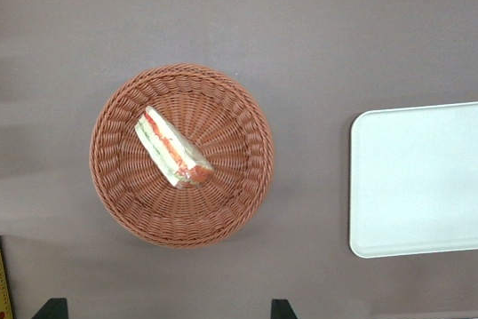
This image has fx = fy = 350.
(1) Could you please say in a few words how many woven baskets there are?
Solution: One woven basket
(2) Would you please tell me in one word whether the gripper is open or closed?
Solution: Open
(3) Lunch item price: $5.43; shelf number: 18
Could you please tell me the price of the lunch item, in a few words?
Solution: It is $5.43
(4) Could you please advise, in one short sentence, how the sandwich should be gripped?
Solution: Please grip it gently so that the soft bread isn't squashed.
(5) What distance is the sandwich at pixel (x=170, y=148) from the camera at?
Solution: 0.494 meters
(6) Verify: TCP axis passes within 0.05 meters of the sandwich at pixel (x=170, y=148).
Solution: No
